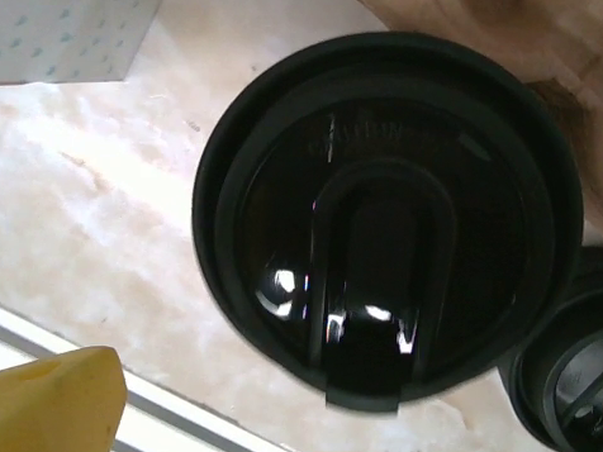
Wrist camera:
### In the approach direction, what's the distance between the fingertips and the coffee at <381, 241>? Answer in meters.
0.018

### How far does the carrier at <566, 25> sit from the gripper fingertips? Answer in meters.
0.101

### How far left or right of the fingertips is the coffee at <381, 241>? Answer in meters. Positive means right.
+0.003

